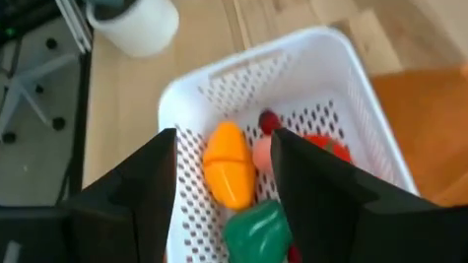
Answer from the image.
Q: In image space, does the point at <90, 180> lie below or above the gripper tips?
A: In the camera image, the point at <90, 180> is below the gripper tips.
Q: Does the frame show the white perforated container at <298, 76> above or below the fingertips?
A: In the frame, the white perforated container at <298, 76> is above the fingertips.
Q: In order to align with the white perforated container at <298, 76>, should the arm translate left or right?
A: My answer: right.
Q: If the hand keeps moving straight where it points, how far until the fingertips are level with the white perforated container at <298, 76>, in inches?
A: 6 inches or so.
